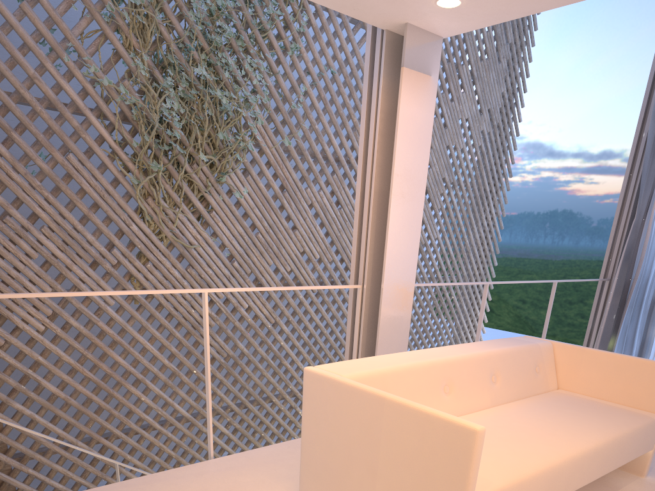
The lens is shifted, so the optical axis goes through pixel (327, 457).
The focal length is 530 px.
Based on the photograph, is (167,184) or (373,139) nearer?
(373,139)

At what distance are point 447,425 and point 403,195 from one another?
0.97 m

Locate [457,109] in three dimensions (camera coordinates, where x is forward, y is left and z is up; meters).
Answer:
(4.08, -1.01, 2.70)

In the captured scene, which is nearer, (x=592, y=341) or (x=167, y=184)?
(x=167, y=184)

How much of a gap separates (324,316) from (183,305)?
45.2 inches

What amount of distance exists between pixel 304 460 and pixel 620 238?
8.08 feet

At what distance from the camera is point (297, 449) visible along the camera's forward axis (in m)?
1.68

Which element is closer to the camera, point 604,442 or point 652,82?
point 604,442

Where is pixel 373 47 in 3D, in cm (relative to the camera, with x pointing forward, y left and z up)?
(151, -13, 118)

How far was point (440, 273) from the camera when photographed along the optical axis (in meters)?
4.62

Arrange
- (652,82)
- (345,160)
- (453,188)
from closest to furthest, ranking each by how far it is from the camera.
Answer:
(652,82) → (345,160) → (453,188)

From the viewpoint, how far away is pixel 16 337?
95.1 inches

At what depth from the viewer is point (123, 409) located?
4.34m

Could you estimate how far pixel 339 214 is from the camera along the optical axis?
354cm

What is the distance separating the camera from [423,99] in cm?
152

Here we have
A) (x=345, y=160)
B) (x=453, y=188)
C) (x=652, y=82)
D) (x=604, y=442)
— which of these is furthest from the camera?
(x=453, y=188)

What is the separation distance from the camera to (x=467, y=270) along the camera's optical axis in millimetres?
5031

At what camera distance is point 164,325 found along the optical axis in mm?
2869

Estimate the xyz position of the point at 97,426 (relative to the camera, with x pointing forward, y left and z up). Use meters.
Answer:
(4.25, 1.86, 0.25)

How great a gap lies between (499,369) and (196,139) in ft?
7.02

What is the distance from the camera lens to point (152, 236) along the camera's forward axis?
267 cm

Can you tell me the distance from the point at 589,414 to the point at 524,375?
241 millimetres

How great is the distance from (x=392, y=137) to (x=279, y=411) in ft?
7.73
